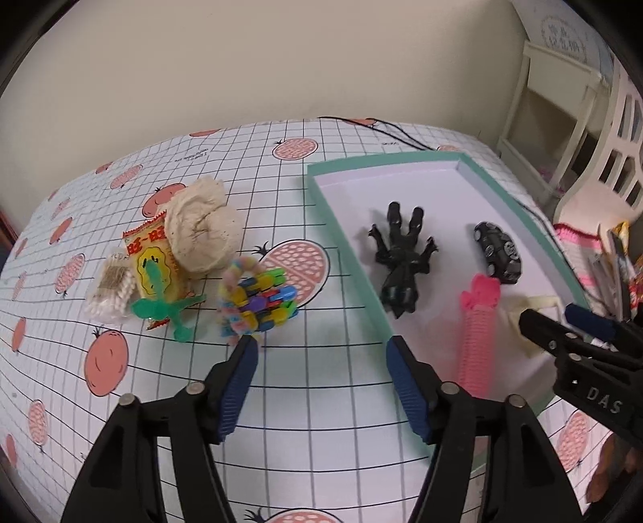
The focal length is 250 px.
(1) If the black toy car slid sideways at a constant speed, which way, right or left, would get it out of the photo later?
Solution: left
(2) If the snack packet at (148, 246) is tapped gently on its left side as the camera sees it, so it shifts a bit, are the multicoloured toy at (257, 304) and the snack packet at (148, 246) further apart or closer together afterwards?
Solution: closer together
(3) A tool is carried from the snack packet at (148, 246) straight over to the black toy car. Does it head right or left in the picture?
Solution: right
